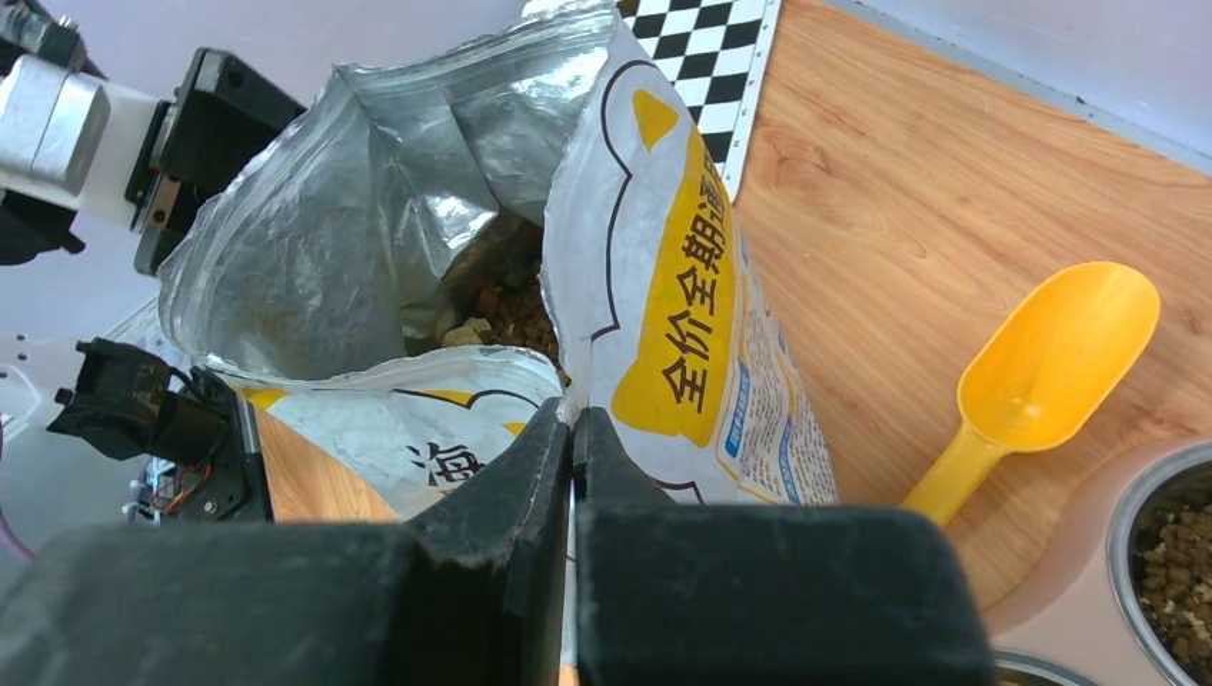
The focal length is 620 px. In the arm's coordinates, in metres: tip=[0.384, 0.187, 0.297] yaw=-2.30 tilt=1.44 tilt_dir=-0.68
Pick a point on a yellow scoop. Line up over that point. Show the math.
Yellow scoop: pixel (1058, 356)
Spot straight below the gripper: (753, 596)
Offset right in the picture ≈ 0.187 m
Offset up in the picture ≈ 0.105 m
Picture right, in the arm's axes = (cos(yaw), sin(yaw)) = (cos(-2.30), sin(-2.30)) = (-0.666, -0.746)
Picture up, in the arm's axes = (-sin(yaw), cos(yaw)) = (0.746, -0.666)
Move = offset right × picture right + offset up × picture up = 0.187 × (-0.666, -0.746) + 0.105 × (0.746, -0.666) = (-0.046, -0.209) m
Goal = tip + move = (0.384, 0.187) + (-0.046, -0.209) = (0.338, -0.022) m
Length of the move = √((-0.046)² + (-0.209)²) = 0.214 m
Lined up already (within 0.02 m)? 0.214 ≥ 0.02, so no
